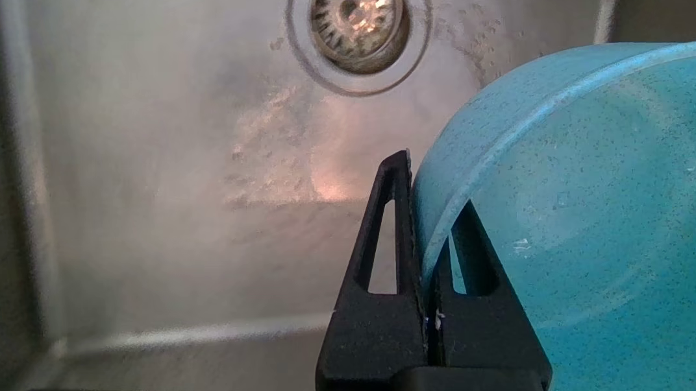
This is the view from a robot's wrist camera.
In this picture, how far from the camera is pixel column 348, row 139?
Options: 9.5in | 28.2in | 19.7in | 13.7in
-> 13.7in
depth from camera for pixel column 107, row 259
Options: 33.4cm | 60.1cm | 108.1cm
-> 33.4cm
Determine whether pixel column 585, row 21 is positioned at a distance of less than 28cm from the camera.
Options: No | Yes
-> No
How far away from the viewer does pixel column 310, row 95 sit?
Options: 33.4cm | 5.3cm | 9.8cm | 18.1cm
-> 33.4cm
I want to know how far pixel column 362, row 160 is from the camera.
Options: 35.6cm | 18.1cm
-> 35.6cm
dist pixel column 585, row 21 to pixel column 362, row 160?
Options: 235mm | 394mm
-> 235mm
